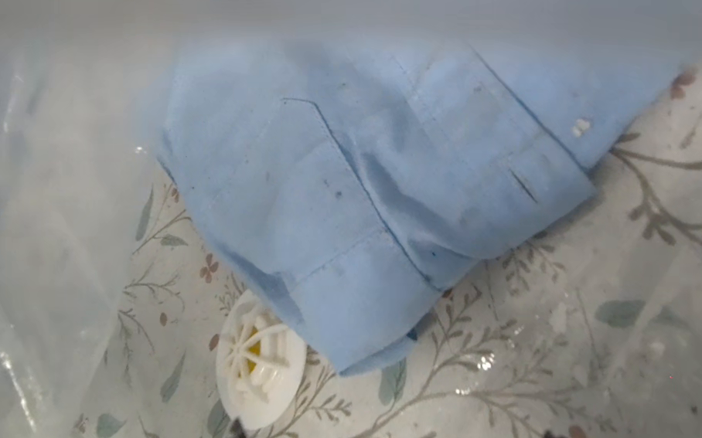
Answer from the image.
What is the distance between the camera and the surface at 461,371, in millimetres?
I'd estimate 164mm.

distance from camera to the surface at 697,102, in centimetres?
That's 13cm.

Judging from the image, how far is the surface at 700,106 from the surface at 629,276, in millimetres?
About 48mm, straight-line.

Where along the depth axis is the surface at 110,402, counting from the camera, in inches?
Depth: 12in.

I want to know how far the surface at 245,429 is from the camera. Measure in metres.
Looks like 0.22m.

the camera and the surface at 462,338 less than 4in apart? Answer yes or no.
no

